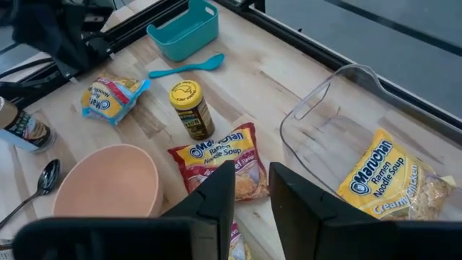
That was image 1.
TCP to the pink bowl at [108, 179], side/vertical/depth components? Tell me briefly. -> I'd say 207 millimetres to the left, 150 millimetres down and 227 millimetres forward.
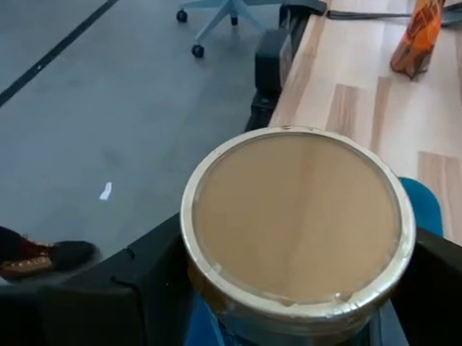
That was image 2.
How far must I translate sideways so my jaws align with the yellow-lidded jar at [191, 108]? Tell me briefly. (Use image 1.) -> Probably 69 millimetres to the left.
